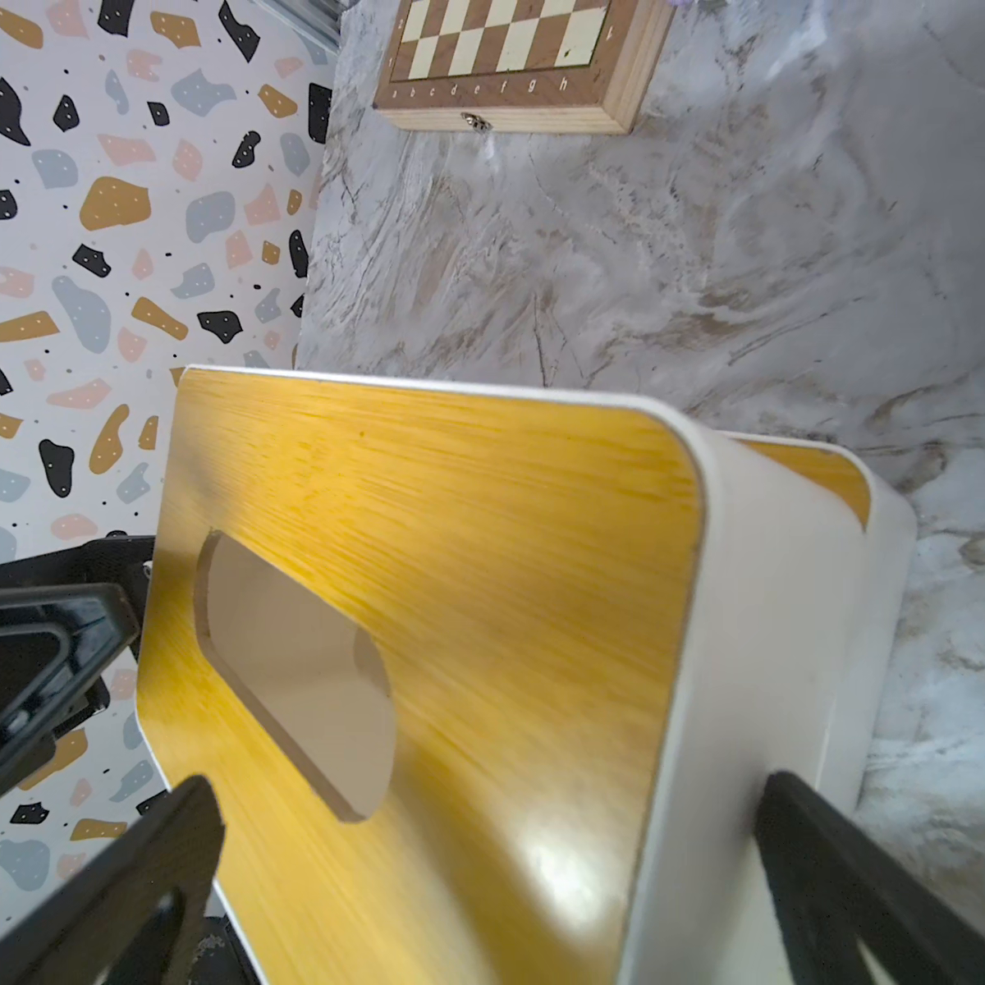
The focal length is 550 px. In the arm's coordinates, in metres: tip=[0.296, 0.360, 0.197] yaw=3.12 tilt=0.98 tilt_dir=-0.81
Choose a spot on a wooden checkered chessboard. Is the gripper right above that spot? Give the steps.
Wooden checkered chessboard: pixel (460, 35)
Where the gripper would land: (493, 804)
Offset right in the picture ≈ -0.168 m
Offset up in the picture ≈ 0.368 m
Picture right, in the arm's axes = (cos(yaw), sin(yaw)) = (cos(3.12), sin(3.12)) = (-1.000, 0.022)
Picture up, in the arm's axes = (-sin(yaw), cos(yaw)) = (-0.022, -1.000)
Move = offset right × picture right + offset up × picture up = -0.168 × (-1.000, 0.022) + 0.368 × (-0.022, -1.000) = (0.160, -0.372) m
Goal = tip + move = (0.296, 0.360) + (0.160, -0.372) = (0.456, -0.012) m
Length of the move = √(0.160² + (-0.372)²) = 0.405 m
Lined up (within 0.02 m)? 0.405 ≥ 0.02, so no
